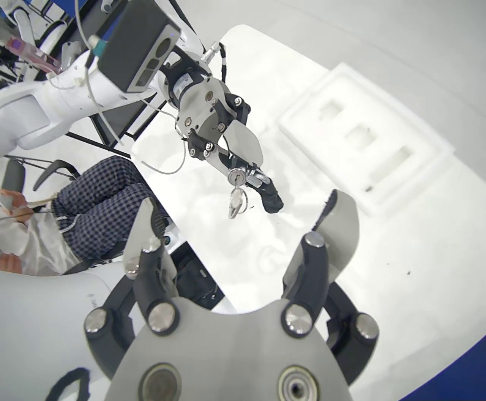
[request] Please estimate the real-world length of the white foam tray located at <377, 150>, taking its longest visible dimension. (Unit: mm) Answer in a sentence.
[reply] A ruler laid along the white foam tray located at <377, 150> would read about 331 mm.
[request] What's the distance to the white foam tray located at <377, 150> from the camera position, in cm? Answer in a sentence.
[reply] The camera sees the white foam tray located at <377, 150> at a depth of 37.3 cm.
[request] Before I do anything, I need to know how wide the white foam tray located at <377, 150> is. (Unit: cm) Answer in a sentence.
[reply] The width across the white foam tray located at <377, 150> works out to 21.7 cm.
